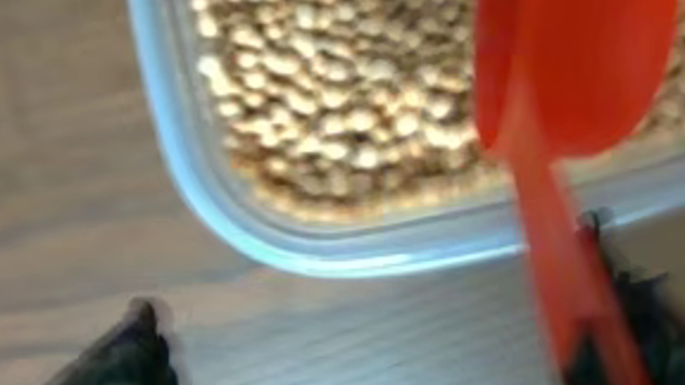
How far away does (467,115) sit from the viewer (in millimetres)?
192

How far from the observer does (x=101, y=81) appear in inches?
9.95

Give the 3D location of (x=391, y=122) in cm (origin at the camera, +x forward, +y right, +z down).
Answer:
(19.6, 1.3, -1.8)

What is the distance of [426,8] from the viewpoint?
19.8 centimetres

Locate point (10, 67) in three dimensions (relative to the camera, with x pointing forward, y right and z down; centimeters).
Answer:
(25.4, -10.9, -4.1)

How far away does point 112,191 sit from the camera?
10.04 inches

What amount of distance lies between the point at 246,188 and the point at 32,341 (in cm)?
11.7

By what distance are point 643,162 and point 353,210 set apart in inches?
2.75

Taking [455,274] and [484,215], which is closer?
[484,215]

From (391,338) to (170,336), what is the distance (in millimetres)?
71

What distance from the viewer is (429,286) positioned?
0.826 feet

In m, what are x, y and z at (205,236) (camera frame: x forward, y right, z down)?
(0.254, -0.044, 0.014)

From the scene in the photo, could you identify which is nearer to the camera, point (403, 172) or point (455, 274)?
point (403, 172)

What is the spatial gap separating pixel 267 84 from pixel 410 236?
0.179ft

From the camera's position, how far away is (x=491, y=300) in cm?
25.0

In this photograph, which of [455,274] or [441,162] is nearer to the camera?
[441,162]

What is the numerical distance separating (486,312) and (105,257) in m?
0.12

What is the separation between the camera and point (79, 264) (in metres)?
0.26

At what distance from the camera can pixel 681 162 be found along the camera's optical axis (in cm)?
17.6

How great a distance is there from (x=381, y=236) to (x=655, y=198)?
0.06 m

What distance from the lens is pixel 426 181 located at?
7.58 inches
